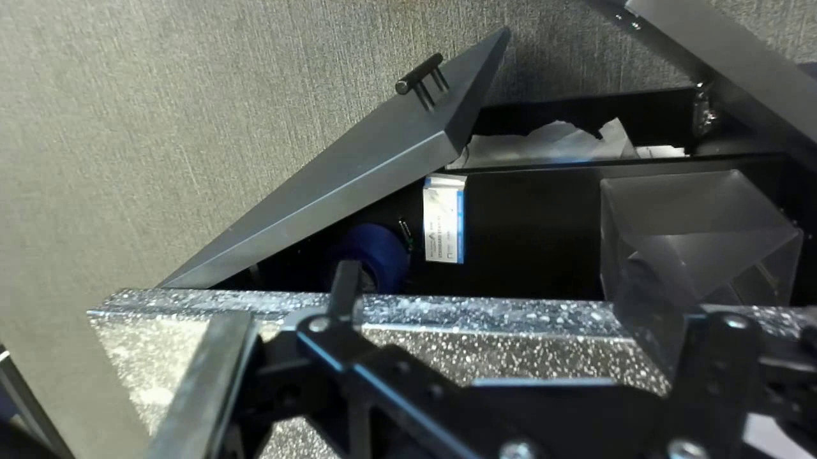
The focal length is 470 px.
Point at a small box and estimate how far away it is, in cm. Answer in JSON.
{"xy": [443, 220], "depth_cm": 64.4}
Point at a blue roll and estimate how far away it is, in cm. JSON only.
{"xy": [387, 255], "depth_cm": 66.3}
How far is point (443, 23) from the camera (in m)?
1.03
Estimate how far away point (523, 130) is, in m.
0.95
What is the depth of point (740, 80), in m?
0.23
